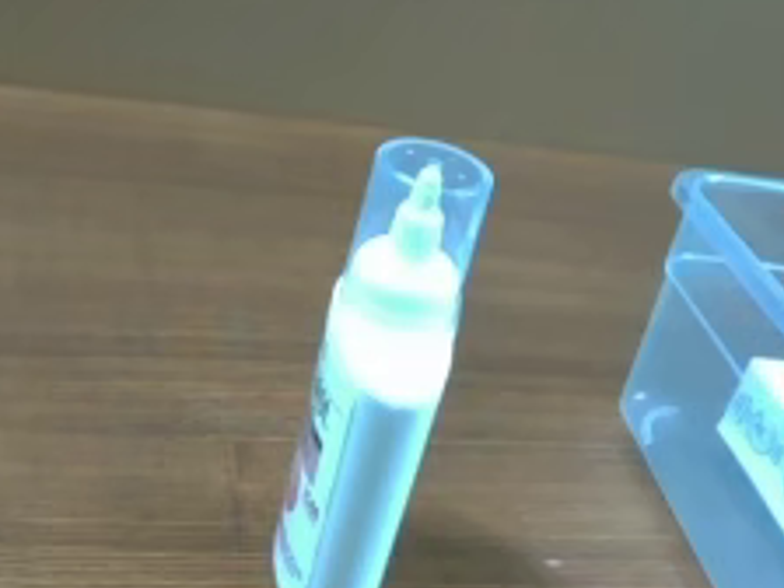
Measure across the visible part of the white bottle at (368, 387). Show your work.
Real size ≈ 3.0 cm
Edge pixels: (316, 375), (435, 404)
Size in the image = √((435 − 316)² + (404 − 375)²) = 122 px
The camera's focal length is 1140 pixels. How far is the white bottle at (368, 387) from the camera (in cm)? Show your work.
Distance = focal length × real size / size in the image = 1140 × 3.0 / 122 = 28.0 cm
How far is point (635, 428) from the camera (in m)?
0.420
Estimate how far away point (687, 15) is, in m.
0.629
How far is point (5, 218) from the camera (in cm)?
47.6
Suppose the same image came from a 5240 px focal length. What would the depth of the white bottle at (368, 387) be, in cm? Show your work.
Distance = focal length × real size / size in the image = 5240 × 3.0 / 122 = 128.9 cm
